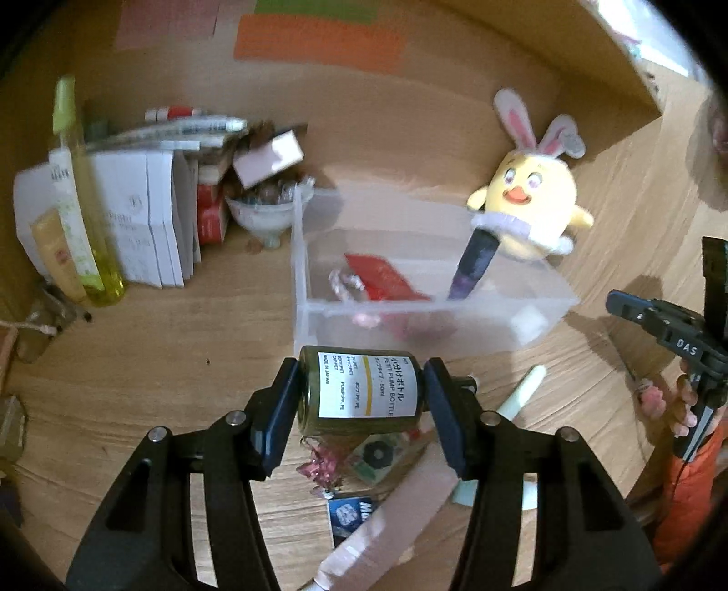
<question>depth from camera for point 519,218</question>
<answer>33.6 centimeters</answer>
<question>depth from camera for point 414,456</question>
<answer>16.4 centimeters</answer>
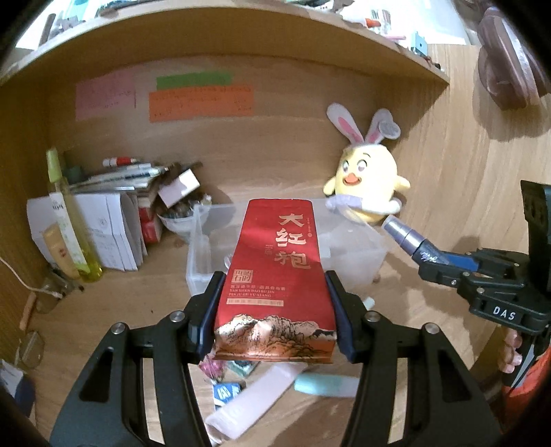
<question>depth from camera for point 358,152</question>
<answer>40.3 centimeters</answer>
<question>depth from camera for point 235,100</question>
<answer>36.0 centimeters</answer>
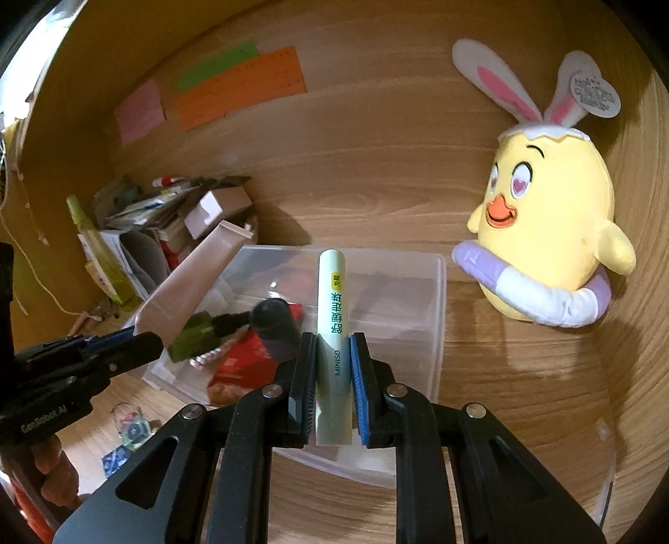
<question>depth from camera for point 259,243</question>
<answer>40.3 centimeters</answer>
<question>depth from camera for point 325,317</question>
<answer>12.4 centimeters</answer>
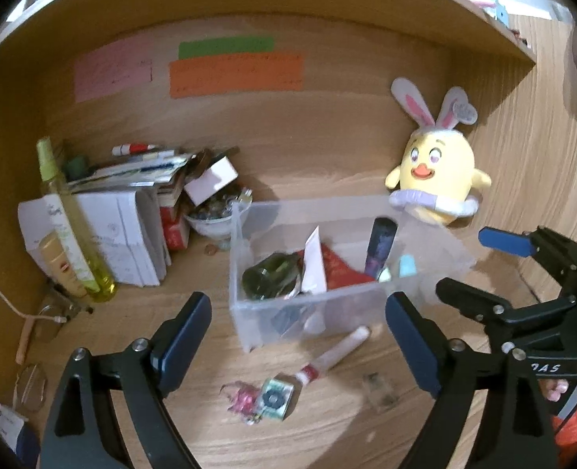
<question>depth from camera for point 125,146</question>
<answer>30.5 centimeters</answer>
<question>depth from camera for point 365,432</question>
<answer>14.5 centimeters</answer>
